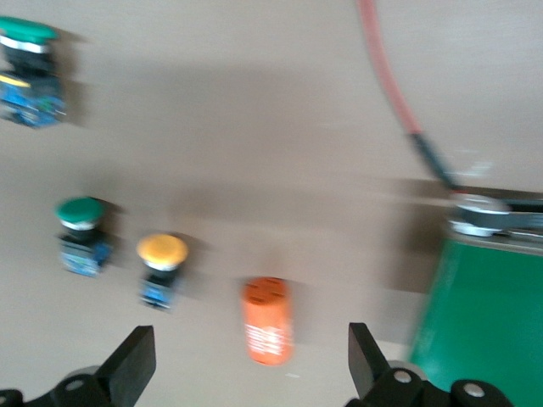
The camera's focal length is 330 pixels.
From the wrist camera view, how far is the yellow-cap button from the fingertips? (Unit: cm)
17.9
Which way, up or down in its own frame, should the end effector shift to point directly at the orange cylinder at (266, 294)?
down
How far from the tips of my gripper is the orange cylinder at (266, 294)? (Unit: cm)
15.7
